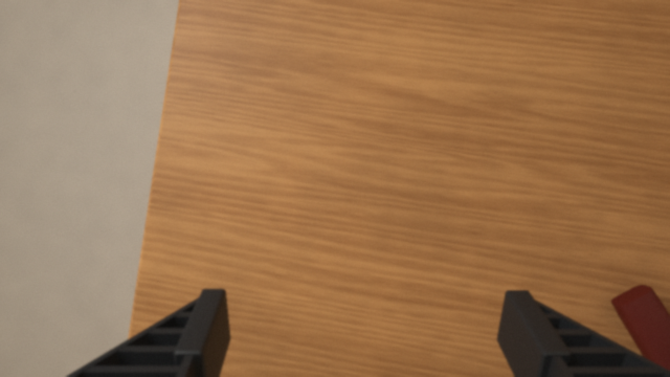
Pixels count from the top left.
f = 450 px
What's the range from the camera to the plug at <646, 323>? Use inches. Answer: It's roughly 6.4 in from the lens.
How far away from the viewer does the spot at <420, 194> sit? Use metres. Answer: Depth: 0.181 m.
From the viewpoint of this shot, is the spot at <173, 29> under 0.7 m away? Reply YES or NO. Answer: NO
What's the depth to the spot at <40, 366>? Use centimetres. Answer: The depth is 103.1 cm.
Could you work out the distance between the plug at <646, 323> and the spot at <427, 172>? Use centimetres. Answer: Around 9.5 cm.
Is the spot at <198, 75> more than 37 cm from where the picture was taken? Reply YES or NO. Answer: NO
